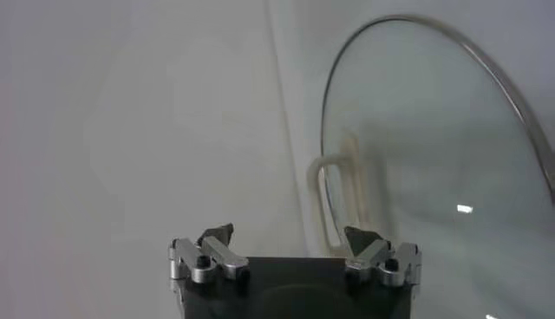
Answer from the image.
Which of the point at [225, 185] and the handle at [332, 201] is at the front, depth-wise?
The handle at [332, 201]
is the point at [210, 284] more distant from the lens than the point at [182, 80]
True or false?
False
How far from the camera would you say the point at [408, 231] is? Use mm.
227 mm
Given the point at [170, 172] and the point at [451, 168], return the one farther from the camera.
The point at [170, 172]
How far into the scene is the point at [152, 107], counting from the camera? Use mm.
518 mm
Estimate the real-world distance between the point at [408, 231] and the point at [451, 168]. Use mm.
74 mm
